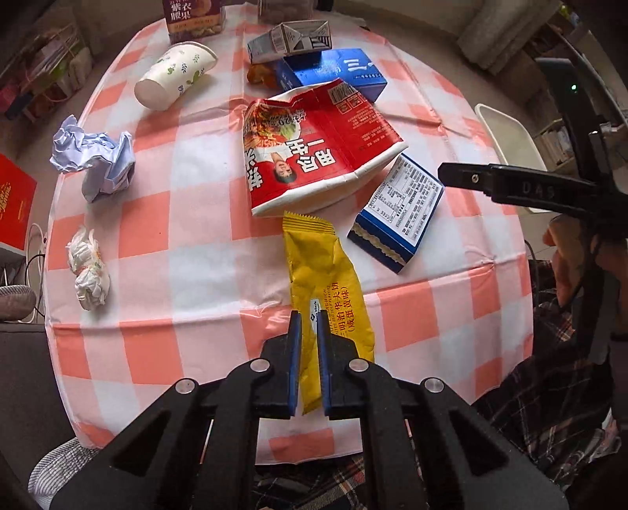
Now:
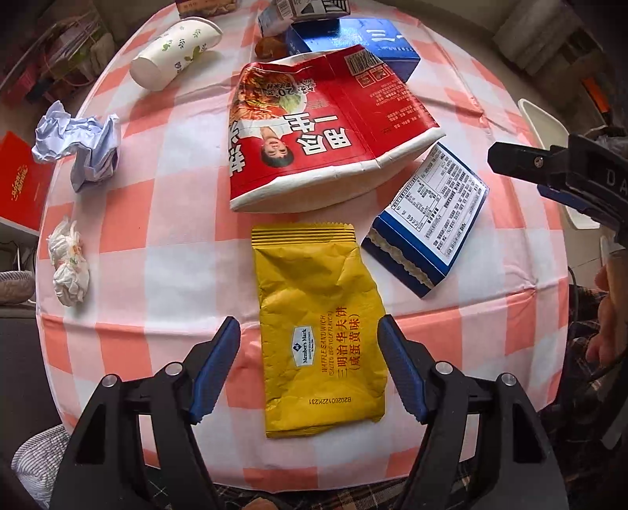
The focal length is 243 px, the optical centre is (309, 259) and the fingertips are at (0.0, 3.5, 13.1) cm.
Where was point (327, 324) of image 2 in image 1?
[327, 296]
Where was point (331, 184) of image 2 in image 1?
[324, 193]
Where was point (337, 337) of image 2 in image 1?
[335, 306]
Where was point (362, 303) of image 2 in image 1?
[347, 278]
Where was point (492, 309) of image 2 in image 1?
[457, 280]
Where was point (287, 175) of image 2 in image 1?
[293, 189]
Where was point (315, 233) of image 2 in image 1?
[315, 225]
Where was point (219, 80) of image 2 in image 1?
[218, 103]
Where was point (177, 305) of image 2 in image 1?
[203, 296]
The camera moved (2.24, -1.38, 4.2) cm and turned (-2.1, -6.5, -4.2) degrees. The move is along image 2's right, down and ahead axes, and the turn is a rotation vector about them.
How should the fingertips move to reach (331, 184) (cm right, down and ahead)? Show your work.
Same point in image 1: (324, 193)
Lens distortion: small
Without the rotation = (324, 193) rotated by (2.1, 6.5, 4.2) degrees = (358, 185)
Disparity in x = 358 − 331 = 27 px
Pixels from centre = 358 − 309 = 49 px
Depth = (focal length × move right − pixels from centre × move ahead) / disparity = (243 × 2.24 − 49 × 4.2) / 27 = (544.32 − 205.8) / 27 = 338.52 / 27 = 12.5 cm
Right of the camera ≈ 1.2 cm
Down from the camera ≈ -4.1 cm
From the fingertips = (right, down, depth) − fingertips = (1.2, -4.1, 12.5) − (0.0, 3.5, 13.1) = (1.2, -7.6, -0.6) cm
Would the fingertips close on that exact spot? no
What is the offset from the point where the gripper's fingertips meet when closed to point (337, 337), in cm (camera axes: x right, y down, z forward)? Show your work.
Same point in image 1: (335, 306)
Lens distortion: too large to triangulate
Depth ≈ 12.5 cm
Right of the camera ≈ 1.5 cm
Down from the camera ≈ 4.2 cm
From the fingertips = (right, down, depth) − fingertips = (1.5, 4.2, 12.5) − (0.0, 3.5, 13.1) = (1.5, 0.7, -0.6) cm
Would the fingertips close on that exact spot? yes
